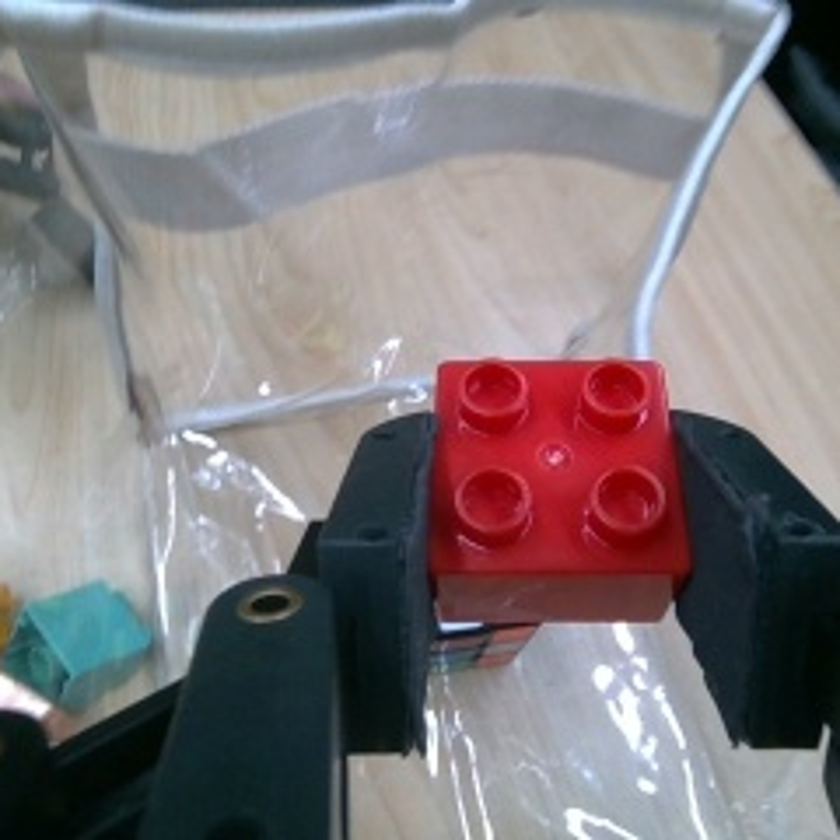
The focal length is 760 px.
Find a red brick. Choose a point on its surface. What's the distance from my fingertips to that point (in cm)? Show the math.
Where the fingertips would meet: pixel (549, 465), depth ~ 11.2 cm
Red brick: pixel (554, 491), depth ~ 9.5 cm
Ahead = object depth - fingertip depth = 9.5 - 11.2 = -1.7 cm
Right of the fingertips ~ -0.1 cm
Down from the fingertips ~ 0.2 cm
Distance = sqrt(ahead**2 + right**2 + down**2) = sqrt((-1.7)**2 + (-0.1)**2 + 0.2**2) = 1.7 cm
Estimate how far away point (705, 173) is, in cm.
16.2
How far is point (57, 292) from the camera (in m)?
0.350
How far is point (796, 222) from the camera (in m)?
0.460
